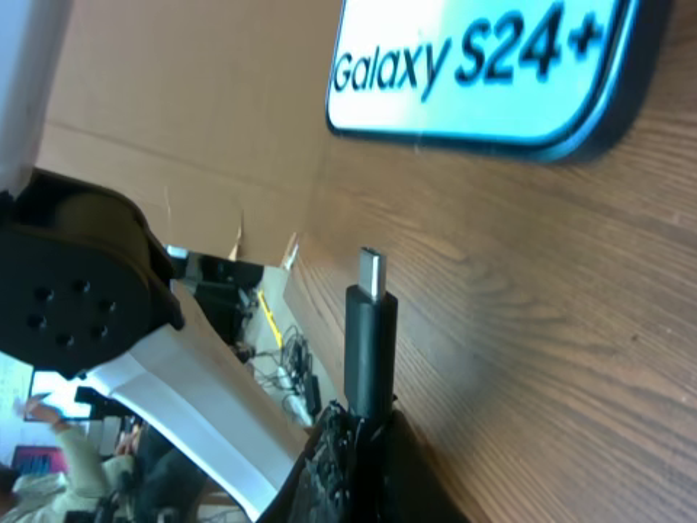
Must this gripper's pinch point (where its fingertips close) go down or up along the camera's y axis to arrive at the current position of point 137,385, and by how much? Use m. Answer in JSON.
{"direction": "down", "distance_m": 0.031}

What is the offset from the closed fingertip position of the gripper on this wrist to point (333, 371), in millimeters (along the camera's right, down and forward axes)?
(-26, 124, 589)

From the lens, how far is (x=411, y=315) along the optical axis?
0.54 meters

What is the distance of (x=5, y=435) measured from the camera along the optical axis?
132.54 inches

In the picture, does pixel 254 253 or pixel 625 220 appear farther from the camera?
pixel 254 253

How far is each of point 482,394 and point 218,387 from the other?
24.8cm

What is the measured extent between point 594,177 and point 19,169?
364 millimetres

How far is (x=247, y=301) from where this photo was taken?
3.27 m

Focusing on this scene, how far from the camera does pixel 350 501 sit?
6.0 cm

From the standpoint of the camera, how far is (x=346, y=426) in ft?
0.27

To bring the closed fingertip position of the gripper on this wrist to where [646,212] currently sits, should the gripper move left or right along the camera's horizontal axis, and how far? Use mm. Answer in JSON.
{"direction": "right", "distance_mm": 203}

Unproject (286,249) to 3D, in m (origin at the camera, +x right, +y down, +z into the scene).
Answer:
(-0.114, -0.023, 0.894)

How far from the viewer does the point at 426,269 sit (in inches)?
20.92

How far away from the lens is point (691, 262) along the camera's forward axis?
28.4cm

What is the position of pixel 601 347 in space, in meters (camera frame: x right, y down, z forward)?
(0.182, 0.062, 0.328)

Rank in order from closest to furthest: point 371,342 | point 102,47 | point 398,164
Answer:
point 371,342 < point 398,164 < point 102,47

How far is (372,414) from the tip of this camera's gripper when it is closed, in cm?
1.4

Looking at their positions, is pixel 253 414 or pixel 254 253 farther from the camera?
pixel 254 253

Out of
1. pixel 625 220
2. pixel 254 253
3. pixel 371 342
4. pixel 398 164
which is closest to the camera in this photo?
pixel 371 342

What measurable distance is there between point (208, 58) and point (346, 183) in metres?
0.29

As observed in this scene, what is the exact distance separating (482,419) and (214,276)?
10.715 feet

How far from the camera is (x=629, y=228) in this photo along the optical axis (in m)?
0.32

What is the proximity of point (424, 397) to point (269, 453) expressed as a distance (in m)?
0.23

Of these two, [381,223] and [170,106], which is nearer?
[381,223]

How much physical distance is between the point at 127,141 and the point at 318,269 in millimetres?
352

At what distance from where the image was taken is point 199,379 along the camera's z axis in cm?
26.8

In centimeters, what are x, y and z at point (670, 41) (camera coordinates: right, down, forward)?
(23.0, -15.8, 32.1)
